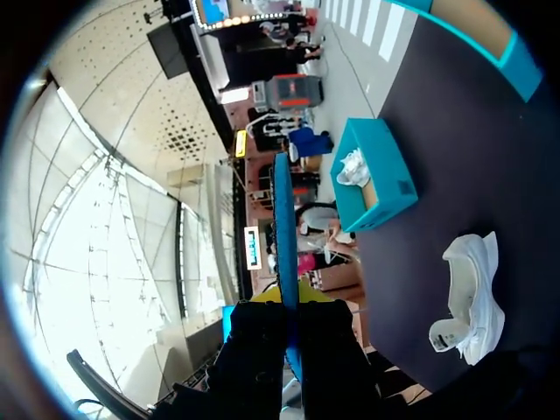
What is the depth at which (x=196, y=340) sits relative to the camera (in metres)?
4.098

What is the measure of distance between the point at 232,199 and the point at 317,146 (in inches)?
188.45

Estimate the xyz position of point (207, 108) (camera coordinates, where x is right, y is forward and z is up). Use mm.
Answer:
(-2724, 4768, 3456)

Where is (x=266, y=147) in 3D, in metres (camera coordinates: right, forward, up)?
(-0.972, 6.572, 2.549)

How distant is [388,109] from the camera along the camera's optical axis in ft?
1.538

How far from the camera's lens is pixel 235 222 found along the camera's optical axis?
7.185 m

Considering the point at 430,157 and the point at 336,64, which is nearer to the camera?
the point at 430,157

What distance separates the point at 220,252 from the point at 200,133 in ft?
13.807

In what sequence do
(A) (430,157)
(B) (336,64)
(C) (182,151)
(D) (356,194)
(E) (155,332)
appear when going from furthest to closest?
(C) (182,151) > (E) (155,332) > (B) (336,64) > (D) (356,194) > (A) (430,157)

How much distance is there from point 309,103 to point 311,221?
2.845 metres

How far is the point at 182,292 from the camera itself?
15.144 feet

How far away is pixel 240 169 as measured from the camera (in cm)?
711.3

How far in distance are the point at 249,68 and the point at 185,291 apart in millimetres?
6897

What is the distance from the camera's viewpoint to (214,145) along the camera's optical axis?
5717 mm

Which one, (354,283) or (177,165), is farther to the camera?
(177,165)

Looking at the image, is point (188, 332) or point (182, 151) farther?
point (182, 151)

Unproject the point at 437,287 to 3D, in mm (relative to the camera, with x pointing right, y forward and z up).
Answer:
(389, 349, -193)

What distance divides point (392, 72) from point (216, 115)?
5.821 m

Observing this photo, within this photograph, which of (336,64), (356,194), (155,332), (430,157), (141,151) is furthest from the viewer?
(141,151)

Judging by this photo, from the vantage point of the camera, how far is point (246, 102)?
17.359 ft

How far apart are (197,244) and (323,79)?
6.028 meters

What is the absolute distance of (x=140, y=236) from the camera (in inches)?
143.61

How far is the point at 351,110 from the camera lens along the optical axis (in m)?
2.313
